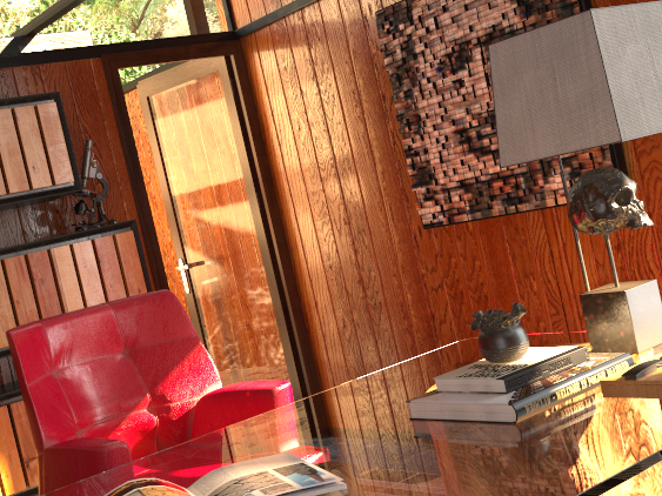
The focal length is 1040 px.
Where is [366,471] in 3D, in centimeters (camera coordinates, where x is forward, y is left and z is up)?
(183, -6, -39)

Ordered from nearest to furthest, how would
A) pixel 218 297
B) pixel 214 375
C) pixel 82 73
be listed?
pixel 214 375
pixel 82 73
pixel 218 297

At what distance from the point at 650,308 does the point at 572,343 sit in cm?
28

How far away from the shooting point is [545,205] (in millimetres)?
3675

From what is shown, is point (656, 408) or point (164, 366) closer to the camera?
point (656, 408)

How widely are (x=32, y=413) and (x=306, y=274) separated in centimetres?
225

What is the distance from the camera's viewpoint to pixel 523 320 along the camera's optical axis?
3940 mm

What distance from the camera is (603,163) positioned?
347 centimetres

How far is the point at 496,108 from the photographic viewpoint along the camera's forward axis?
2380 mm

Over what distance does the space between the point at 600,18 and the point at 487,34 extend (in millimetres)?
1556

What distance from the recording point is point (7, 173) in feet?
12.2

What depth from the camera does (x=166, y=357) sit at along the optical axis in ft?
10.2

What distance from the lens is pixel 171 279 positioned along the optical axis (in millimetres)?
5765

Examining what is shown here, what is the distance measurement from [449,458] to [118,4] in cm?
325

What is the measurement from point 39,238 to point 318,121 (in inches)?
51.5

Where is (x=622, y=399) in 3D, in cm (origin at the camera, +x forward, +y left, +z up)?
(197, -53, -28)

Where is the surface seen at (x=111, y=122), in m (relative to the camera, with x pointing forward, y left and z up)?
(4.39, 0.94, 0.54)

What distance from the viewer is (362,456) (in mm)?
1939

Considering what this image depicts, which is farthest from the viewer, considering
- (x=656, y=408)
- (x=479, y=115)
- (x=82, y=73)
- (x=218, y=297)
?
(x=218, y=297)

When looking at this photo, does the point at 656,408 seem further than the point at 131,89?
No

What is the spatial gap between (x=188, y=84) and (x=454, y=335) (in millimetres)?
1860

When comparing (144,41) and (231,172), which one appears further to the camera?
(231,172)

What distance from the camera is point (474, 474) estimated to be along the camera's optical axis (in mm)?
1685
